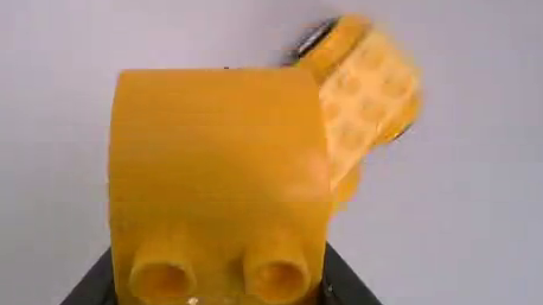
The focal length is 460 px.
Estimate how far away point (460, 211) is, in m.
0.25
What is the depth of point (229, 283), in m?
0.07
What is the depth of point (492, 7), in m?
0.27
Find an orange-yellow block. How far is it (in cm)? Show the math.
Location: (219, 171)
Opposite edges: (109, 220), (327, 220)
Apparent size = 327 - 109 = 218 px
Real size: about 3.4 cm
Depth = focal length * real size / apparent size = 460 * 3.4 / 218 = 7.2 cm
